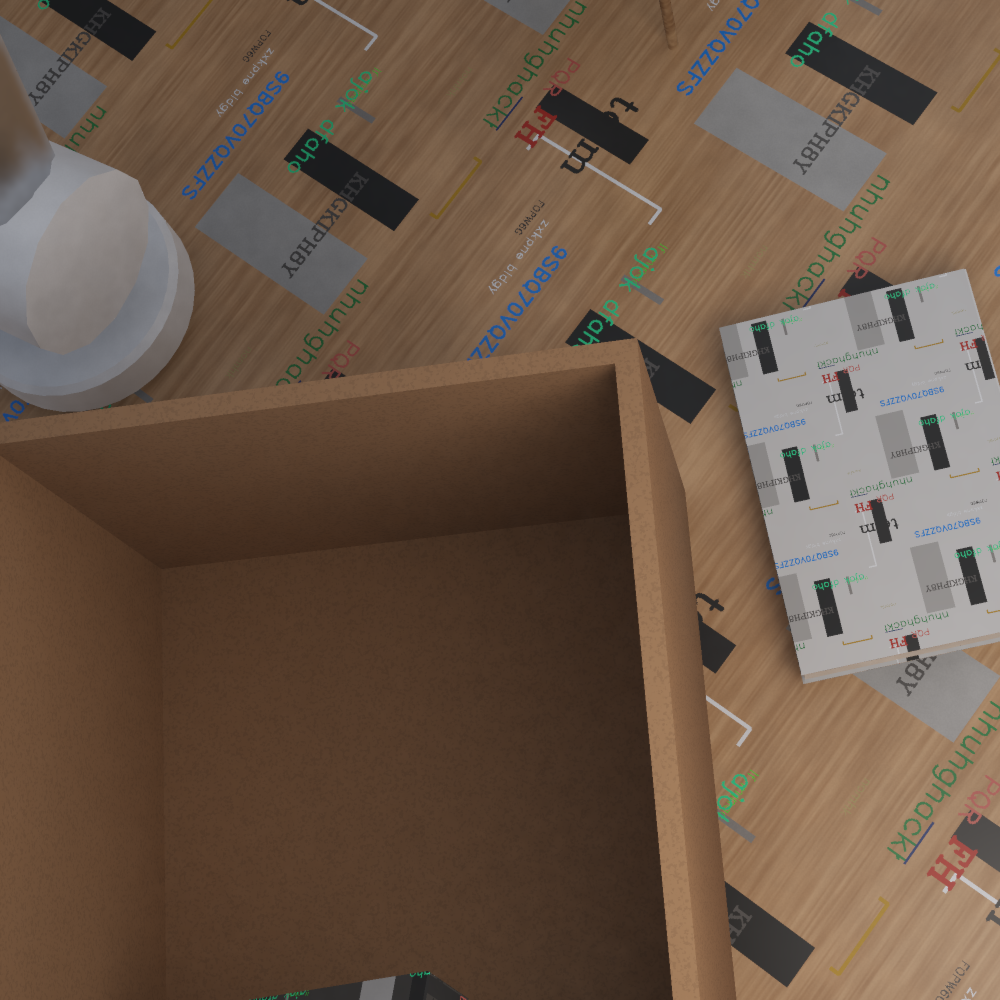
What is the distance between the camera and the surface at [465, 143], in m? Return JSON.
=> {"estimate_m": 1.070}
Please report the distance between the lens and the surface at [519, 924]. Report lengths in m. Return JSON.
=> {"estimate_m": 0.934}
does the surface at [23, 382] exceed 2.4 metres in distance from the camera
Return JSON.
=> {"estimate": false}
